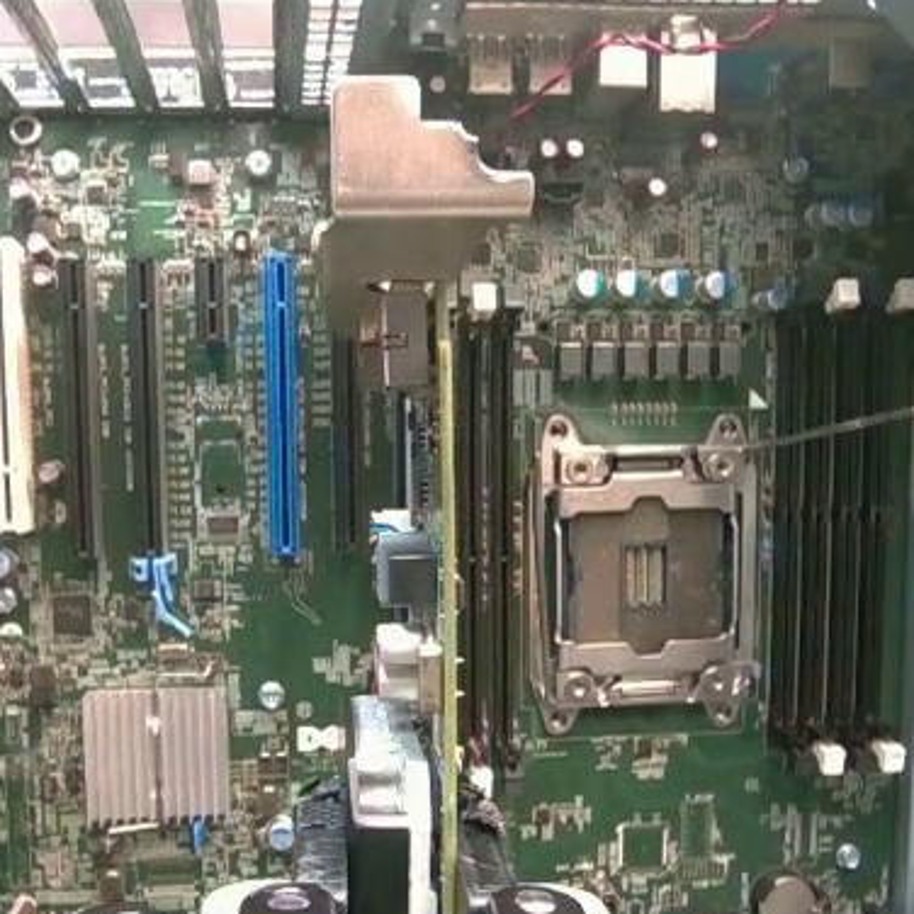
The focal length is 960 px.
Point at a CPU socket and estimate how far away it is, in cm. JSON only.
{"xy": [645, 533], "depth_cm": 30.8}
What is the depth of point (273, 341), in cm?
28.8
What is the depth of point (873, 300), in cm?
29.8
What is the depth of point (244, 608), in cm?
30.3
